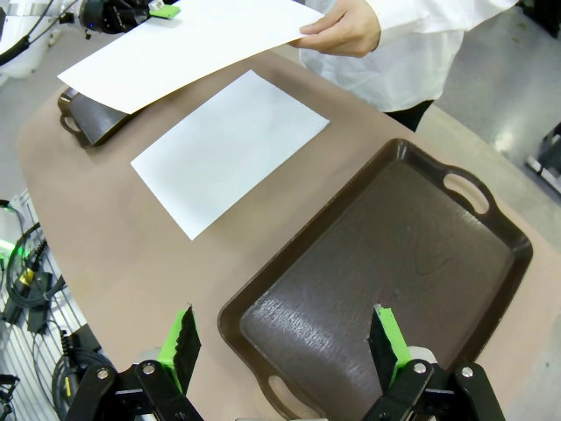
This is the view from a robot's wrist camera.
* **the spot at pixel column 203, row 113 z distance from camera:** 553 mm
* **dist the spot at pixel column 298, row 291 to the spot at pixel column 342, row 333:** 79 mm
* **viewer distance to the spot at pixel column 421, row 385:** 79 mm
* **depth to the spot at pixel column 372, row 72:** 575 mm
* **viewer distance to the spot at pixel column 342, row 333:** 376 mm
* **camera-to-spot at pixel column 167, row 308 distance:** 415 mm
